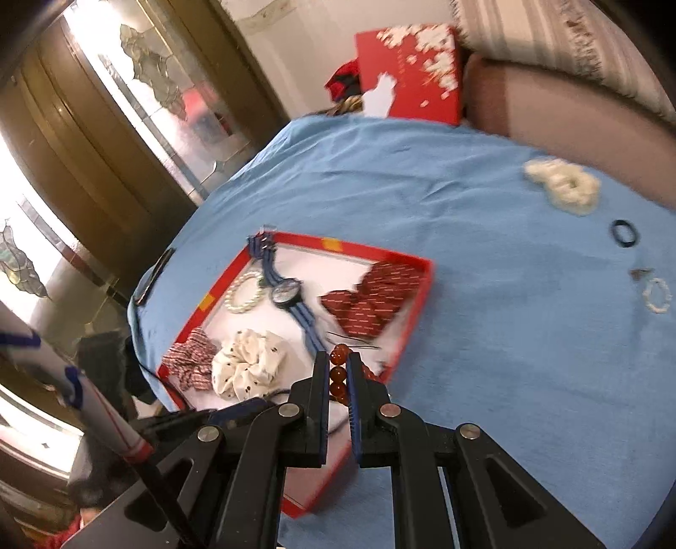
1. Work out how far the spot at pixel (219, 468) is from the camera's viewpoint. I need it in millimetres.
roughly 54 millimetres
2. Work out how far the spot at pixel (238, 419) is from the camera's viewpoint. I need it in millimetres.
roughly 153 millimetres
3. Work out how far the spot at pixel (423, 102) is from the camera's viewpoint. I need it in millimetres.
roughly 409 millimetres
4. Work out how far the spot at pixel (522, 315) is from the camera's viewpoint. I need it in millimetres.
roughly 198 millimetres
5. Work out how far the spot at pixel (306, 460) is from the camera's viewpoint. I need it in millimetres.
roughly 62 millimetres
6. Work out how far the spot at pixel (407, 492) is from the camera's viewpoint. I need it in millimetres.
roughly 43 millimetres
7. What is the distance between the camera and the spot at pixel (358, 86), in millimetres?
roughly 579 millimetres
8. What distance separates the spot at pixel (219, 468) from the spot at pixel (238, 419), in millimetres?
roughly 112 millimetres
